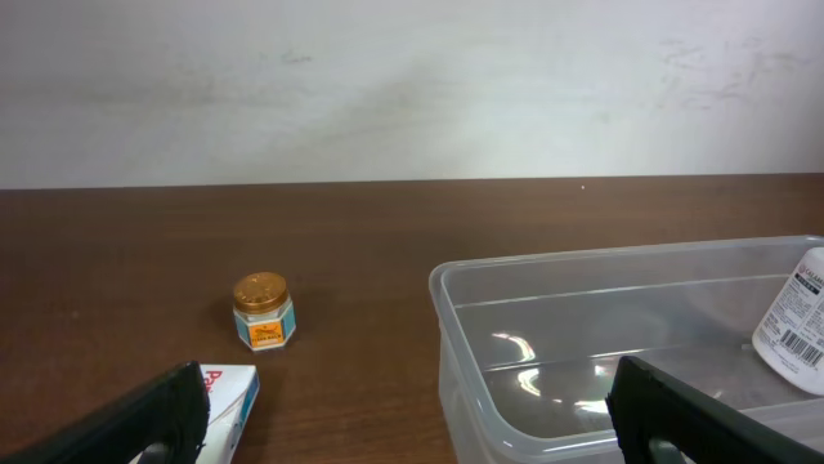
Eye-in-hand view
Q: Could you estimate how far the small jar is from the gripper's fingertips in each direction? Please give signed x, y, z in centimeters, where the axes are x right, y down, z forward.
A: (-10.8, 2.2, 20.9)
